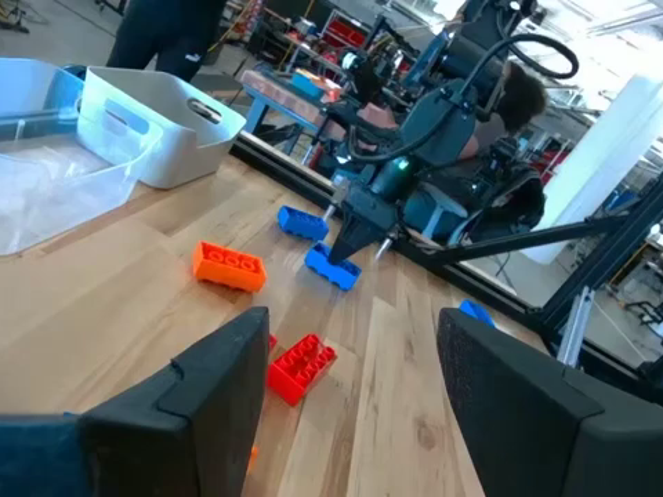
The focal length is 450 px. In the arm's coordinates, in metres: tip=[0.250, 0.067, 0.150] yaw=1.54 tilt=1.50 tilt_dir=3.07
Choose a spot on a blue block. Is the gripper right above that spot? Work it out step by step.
Blue block: pixel (343, 274)
Spot straight below the gripper: below the picture
Error right in the picture: about 0.096 m
Error up in the picture: about 0.380 m
Picture right, in the arm's axes = (cos(yaw), sin(yaw)) = (cos(1.54), sin(1.54)) = (0.031, 1.000)
Picture up, in the arm's axes = (-sin(yaw), cos(yaw)) = (-1.000, 0.031)
Move = error right * picture right + error up * picture up = 0.096 * (0.031, 1.000) + 0.380 * (-1.000, 0.031) = (-0.377, 0.108) m
Goal = tip + move = (0.250, 0.067) + (-0.377, 0.108) = (-0.127, 0.175) m
Length of the move = sqrt((-0.377)^2 + 0.108^2) = 0.392 m
Lined up (within 0.02 m)? 0.392 >= 0.02, so no
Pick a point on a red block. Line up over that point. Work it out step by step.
Red block: pixel (300, 366)
Spot straight below the gripper: below the picture
Error right in the picture: about 0.050 m
Error up in the picture: about 0.185 m
Picture right, in the arm's axes = (cos(yaw), sin(yaw)) = (cos(1.54), sin(1.54)) = (0.031, 1.000)
Picture up, in the arm's axes = (-sin(yaw), cos(yaw)) = (-1.000, 0.031)
Move = error right * picture right + error up * picture up = 0.050 * (0.031, 1.000) + 0.185 * (-1.000, 0.031) = (-0.183, 0.056) m
Goal = tip + move = (0.250, 0.067) + (-0.183, 0.056) = (0.067, 0.123) m
Length of the move = sqrt((-0.183)^2 + 0.056^2) = 0.191 m
Lined up before moving (within 0.02 m)? 0.191 >= 0.02, so no
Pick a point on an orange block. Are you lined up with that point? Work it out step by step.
Orange block: pixel (229, 268)
Spot straight below the gripper: below the picture
Error right in the picture: about -0.027 m
Error up in the picture: about 0.267 m
Picture right, in the arm's axes = (cos(yaw), sin(yaw)) = (cos(1.54), sin(1.54)) = (0.031, 1.000)
Picture up, in the arm's axes = (-sin(yaw), cos(yaw)) = (-1.000, 0.031)
Move = error right * picture right + error up * picture up = -0.027 * (0.031, 1.000) + 0.267 * (-1.000, 0.031) = (-0.268, -0.019) m
Goal = tip + move = (0.250, 0.067) + (-0.268, -0.019) = (-0.018, 0.048) m
Length of the move = sqrt((-0.268)^2 + (-0.019)^2) = 0.269 m
Lined up (within 0.02 m)? 0.269 >= 0.02, so no
